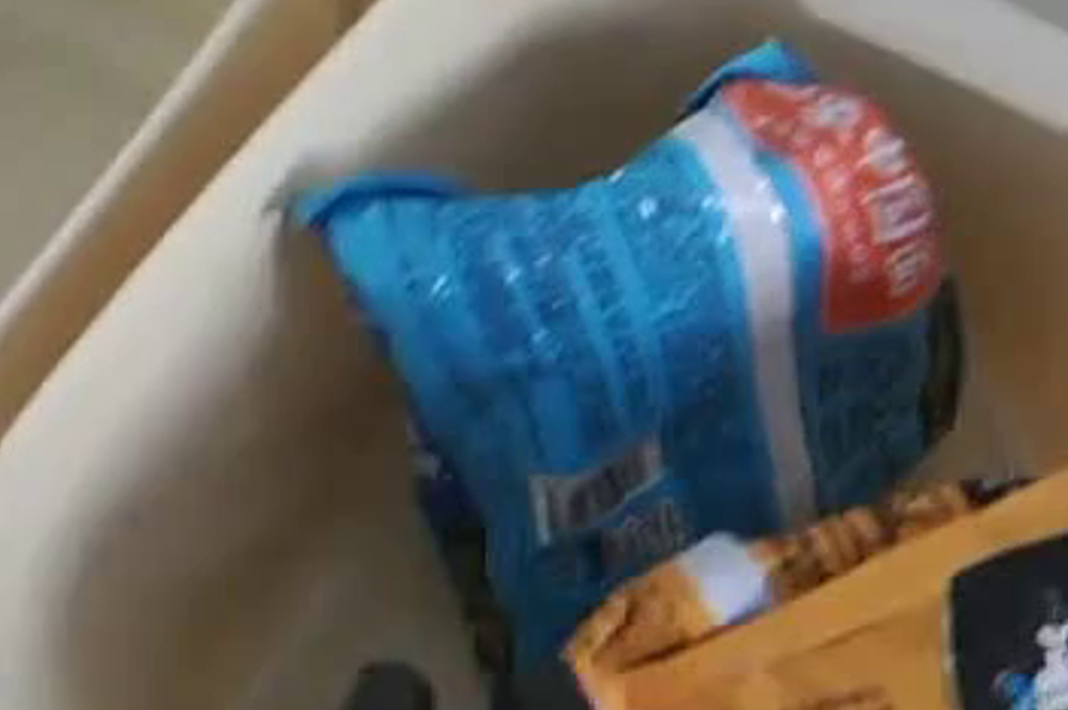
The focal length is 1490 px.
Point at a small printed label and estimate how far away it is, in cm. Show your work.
Location: (832, 135)
Edges: (801, 87), (903, 313)
Span in pixels = sqrt((903 - 801)^2 + (313 - 87)^2) = 248 px
Real span ≈ 5.0 cm
Depth = focal length * real span / span in pixels = 1490 * 5.0 / 248 = 30.0 cm
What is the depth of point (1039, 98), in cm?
32.1
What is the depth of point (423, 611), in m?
0.37
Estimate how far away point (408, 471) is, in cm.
38.1
